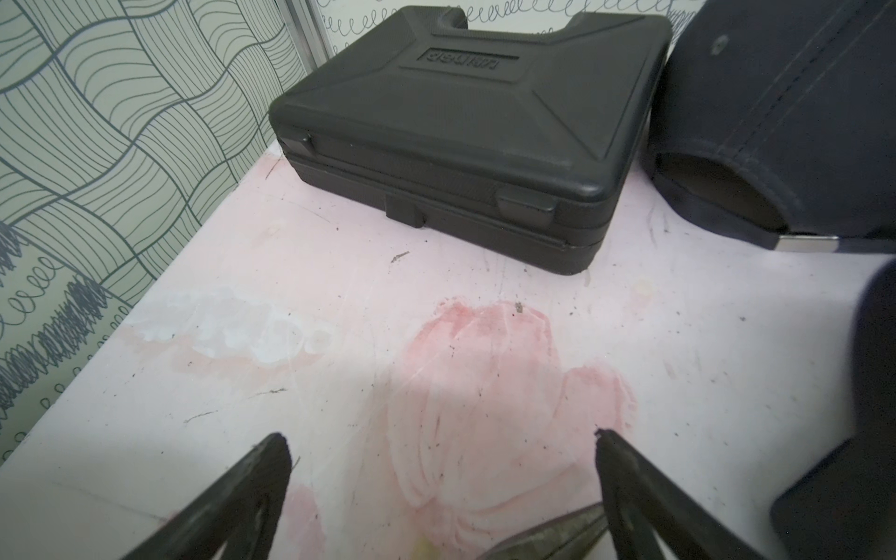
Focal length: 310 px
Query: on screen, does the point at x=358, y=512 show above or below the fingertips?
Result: below
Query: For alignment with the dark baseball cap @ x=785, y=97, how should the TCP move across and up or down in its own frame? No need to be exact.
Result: 15 cm to the right, 9 cm up
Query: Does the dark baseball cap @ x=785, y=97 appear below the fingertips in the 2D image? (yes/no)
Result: no
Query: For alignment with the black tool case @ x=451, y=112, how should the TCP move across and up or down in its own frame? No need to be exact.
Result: 1 cm to the right, 8 cm up
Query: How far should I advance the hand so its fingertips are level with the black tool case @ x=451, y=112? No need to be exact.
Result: about 13 cm
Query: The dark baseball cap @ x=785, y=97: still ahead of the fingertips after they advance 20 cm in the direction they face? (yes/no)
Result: no
